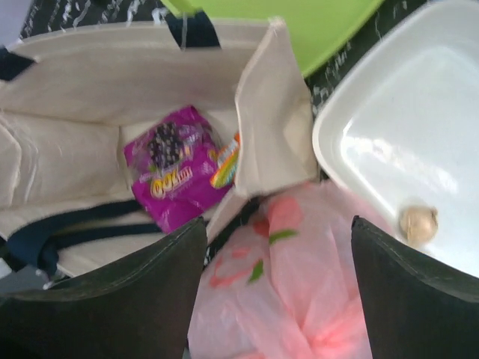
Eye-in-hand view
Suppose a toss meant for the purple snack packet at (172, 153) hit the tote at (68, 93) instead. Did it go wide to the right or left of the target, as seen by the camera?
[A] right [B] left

[B]

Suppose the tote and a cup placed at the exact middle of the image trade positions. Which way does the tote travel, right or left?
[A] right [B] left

[A]

